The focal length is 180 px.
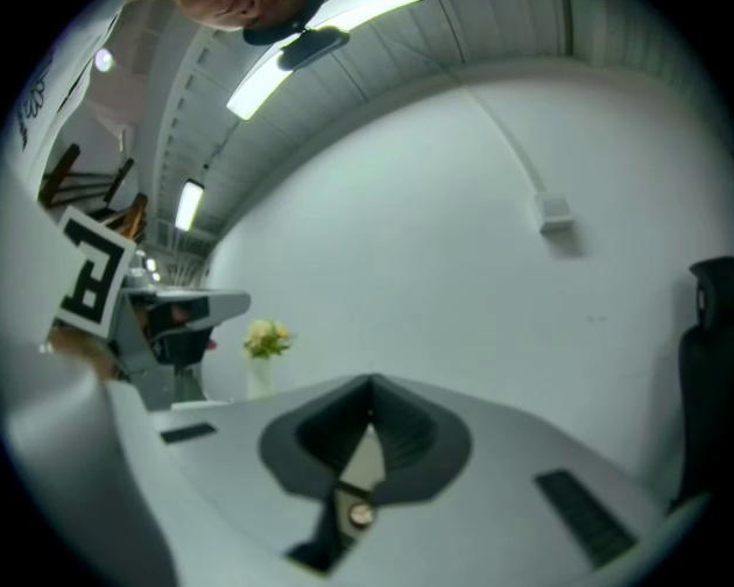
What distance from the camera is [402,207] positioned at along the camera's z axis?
527 millimetres

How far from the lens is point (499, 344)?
1.063ft

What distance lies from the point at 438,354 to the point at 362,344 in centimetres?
22.3

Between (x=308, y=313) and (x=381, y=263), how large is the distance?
0.361m

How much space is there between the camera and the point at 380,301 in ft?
1.677

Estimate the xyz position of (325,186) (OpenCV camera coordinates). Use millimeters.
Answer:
(-213, -544, 801)

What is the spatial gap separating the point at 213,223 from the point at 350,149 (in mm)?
2955

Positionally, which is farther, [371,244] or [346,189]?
[346,189]

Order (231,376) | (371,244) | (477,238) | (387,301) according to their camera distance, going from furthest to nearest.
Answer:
(231,376), (371,244), (387,301), (477,238)

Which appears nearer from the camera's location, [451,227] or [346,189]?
[451,227]

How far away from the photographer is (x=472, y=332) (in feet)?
1.187

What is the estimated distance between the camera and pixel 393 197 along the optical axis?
21.86 inches

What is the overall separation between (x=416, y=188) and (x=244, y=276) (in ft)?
4.360

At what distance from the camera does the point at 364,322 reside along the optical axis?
0.529 m

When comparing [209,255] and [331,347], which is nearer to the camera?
[331,347]

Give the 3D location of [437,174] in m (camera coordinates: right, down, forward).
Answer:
(0.226, -0.386, 0.476)

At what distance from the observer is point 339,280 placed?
617 millimetres

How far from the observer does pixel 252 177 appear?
1.562 m

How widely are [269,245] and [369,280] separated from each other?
0.836m

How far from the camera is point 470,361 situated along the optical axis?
0.351 m

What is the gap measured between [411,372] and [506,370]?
22.4 centimetres

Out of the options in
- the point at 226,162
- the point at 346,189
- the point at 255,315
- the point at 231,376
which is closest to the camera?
the point at 346,189

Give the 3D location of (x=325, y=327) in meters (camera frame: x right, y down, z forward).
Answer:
(-0.148, 0.123, 0.613)
